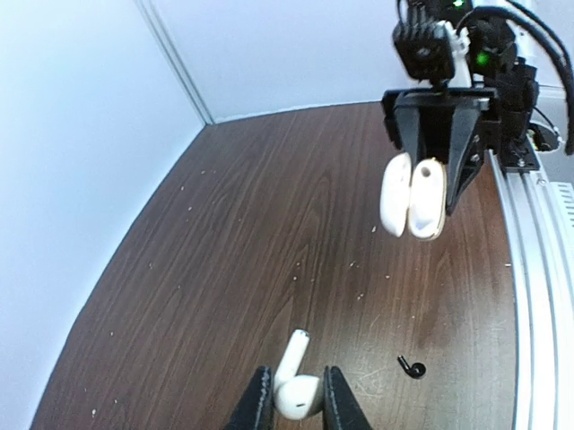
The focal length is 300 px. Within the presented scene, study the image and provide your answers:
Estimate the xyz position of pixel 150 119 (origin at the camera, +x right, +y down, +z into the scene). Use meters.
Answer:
(-0.369, -0.267, 0.679)

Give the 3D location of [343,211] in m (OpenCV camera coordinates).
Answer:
(0.072, -0.018, 0.438)

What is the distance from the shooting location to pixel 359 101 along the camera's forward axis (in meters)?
0.701

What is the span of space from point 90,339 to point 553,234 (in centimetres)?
74.1

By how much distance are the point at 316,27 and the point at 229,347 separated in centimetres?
65.1

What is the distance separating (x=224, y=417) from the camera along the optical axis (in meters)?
0.290

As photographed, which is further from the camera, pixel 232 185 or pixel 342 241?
pixel 232 185

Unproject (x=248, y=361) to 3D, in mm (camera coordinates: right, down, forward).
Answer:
(-55, 163, 331)

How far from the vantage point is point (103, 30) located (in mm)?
510

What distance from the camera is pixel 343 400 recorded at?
7.0 cm

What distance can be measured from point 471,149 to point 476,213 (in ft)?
0.642

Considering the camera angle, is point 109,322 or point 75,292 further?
point 75,292

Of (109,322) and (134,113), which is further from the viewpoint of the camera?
(134,113)

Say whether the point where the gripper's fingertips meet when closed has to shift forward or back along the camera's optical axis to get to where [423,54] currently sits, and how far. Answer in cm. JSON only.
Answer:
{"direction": "forward", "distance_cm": 6.4}

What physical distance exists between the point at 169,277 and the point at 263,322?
20.2 centimetres

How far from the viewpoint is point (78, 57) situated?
470 millimetres

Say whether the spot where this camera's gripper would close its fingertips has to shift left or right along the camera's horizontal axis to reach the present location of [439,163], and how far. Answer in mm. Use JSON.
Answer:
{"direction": "right", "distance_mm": 95}

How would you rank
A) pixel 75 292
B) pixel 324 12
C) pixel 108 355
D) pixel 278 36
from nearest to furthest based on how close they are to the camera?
pixel 108 355 → pixel 75 292 → pixel 324 12 → pixel 278 36

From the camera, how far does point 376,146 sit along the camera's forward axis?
1.687 ft

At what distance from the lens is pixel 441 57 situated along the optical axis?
0.155 m

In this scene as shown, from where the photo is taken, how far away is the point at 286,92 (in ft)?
2.423

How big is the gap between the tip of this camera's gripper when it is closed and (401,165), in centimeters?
14.4

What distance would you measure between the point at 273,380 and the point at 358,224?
13.34 inches

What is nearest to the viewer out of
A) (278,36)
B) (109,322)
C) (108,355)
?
(108,355)

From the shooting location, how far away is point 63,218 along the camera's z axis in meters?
0.480

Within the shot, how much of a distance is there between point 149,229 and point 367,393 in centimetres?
50.8

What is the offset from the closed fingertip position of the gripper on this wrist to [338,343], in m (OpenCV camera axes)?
(0.047, 0.079, 0.221)
